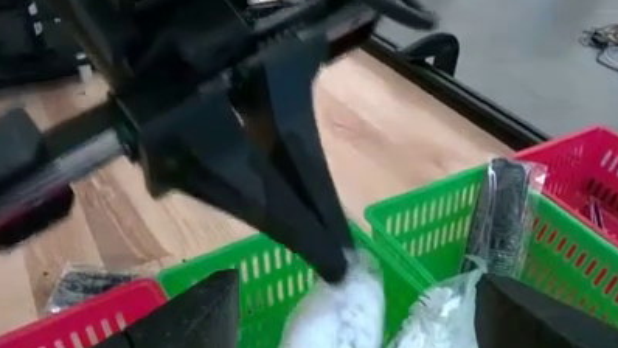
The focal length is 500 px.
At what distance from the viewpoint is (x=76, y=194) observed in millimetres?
377

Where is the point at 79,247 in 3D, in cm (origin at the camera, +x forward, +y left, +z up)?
(33.4, 15.4, -5.0)

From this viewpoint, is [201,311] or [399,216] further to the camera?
[399,216]

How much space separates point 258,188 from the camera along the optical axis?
0.168m

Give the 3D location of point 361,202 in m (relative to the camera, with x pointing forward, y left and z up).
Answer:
(0.391, -0.040, -0.023)

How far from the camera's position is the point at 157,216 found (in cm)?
36.5

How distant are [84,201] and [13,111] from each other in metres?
0.245

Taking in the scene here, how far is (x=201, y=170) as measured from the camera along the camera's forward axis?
166mm

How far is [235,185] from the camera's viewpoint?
165 mm

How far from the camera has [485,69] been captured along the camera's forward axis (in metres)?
2.720

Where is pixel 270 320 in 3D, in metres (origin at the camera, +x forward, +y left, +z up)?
(0.294, 0.023, -0.087)

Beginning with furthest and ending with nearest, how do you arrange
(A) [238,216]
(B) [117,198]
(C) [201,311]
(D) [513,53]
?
(D) [513,53] > (B) [117,198] > (A) [238,216] > (C) [201,311]

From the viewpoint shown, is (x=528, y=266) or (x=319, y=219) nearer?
(x=319, y=219)

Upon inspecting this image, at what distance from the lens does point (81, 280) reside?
1.019 ft

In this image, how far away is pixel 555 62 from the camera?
9.363ft

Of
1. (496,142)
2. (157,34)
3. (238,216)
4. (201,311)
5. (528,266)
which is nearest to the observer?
(201,311)

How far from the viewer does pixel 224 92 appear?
0.532 feet

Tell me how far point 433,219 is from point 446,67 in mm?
313

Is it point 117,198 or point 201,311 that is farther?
point 117,198

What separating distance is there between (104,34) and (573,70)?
10.147 feet

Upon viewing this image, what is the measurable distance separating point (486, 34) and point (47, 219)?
10.777ft

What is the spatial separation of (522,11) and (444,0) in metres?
0.527

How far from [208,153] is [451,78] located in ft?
1.413
